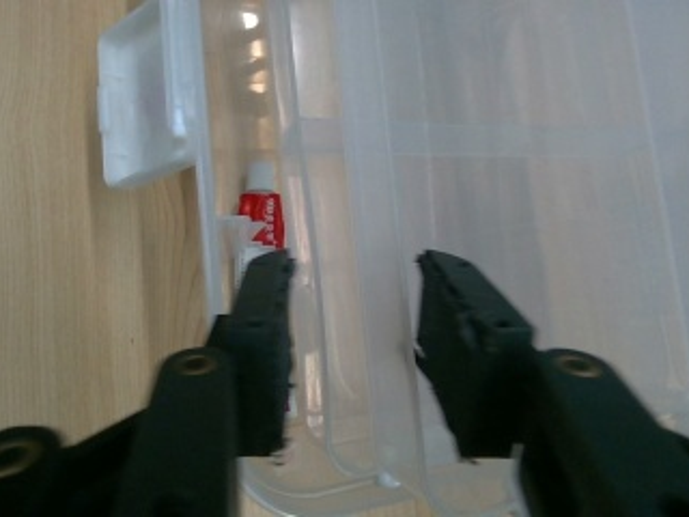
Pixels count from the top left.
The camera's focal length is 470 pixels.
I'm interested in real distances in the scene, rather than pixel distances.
Input: dist the point at (190,358) to the point at (184,393)?
Output: 0.8 cm
Input: What depth does the camera see the point at (184,393) at?
Output: 6.4 cm
Input: is the point at (190,358) behind the point at (156,334) depth-wise
Output: no
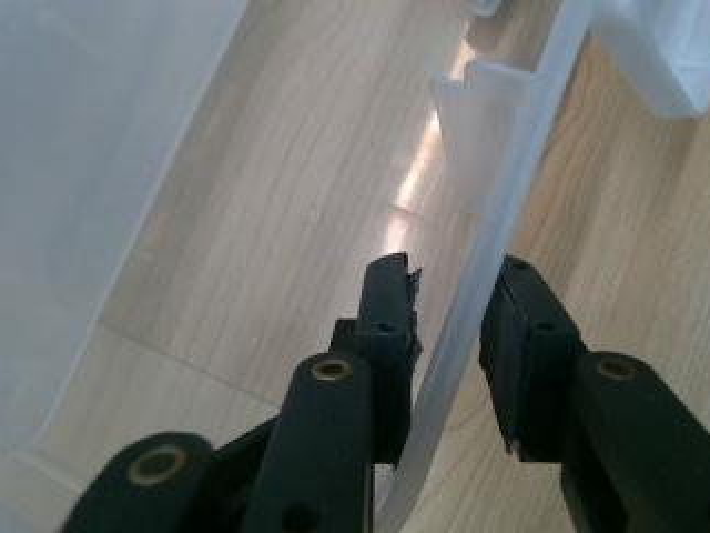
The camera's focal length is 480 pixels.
Input: dist the point at (615,154) to the point at (229,220)?
Output: 16.3 cm
Input: What depth does the camera see the point at (615,154) at?
Output: 16.5 cm
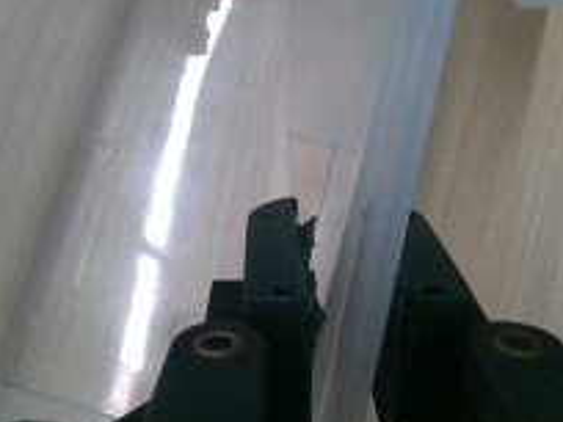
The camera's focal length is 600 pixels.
Input: dist the point at (103,31) to the point at (293,362)?
Output: 14.6 cm
Input: What depth does the camera see the point at (506,122) at?
Output: 18.6 cm
